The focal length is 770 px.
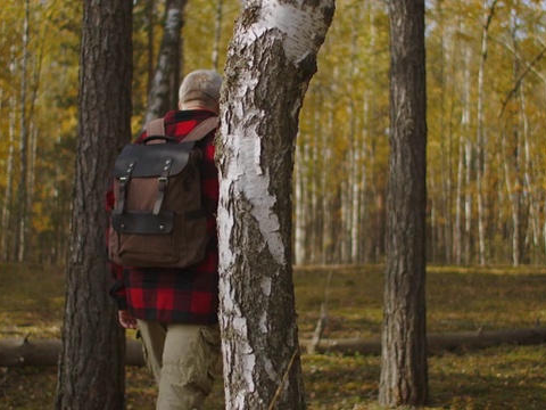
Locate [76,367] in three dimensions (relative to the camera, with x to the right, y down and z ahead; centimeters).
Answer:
(-138, 114, 545)

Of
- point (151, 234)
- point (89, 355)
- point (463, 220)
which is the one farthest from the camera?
point (463, 220)

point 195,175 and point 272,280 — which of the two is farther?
point 195,175

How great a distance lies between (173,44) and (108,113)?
509 centimetres

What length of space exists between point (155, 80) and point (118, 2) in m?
4.97

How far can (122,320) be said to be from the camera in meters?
4.17

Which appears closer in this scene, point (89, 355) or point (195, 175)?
point (195, 175)

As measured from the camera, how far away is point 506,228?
51.3 metres

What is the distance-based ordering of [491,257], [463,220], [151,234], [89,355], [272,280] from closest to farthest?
[272,280]
[151,234]
[89,355]
[491,257]
[463,220]

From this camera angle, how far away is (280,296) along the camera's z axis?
276 centimetres

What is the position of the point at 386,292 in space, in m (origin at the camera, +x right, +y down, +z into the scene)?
(0.97, 0.75, 6.61)

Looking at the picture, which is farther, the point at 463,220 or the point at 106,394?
the point at 463,220

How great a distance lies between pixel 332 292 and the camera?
16.1 metres

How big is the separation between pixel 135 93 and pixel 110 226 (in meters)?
23.4

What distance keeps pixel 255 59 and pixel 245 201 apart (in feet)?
1.68

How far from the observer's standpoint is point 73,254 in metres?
5.51

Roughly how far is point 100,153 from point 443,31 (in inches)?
1185

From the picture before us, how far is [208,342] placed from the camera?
3810mm

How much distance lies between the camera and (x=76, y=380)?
5.45 metres

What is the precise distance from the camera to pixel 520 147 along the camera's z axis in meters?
40.4

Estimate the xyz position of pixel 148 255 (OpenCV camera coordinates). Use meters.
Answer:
(-0.59, 0.24, 3.69)

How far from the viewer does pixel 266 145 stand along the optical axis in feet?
9.08

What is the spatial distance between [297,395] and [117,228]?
1.43 m
